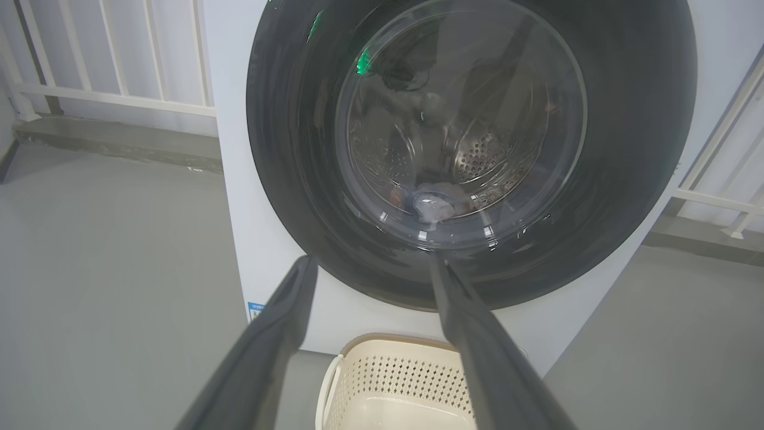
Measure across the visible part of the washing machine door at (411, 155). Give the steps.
Real span: about 50.2 cm
Edges: (252, 155), (679, 155)
Span in the image = 679 - 252 = 427 px
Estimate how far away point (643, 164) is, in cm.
31.4
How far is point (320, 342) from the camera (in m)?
0.606
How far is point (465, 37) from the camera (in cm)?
31.4
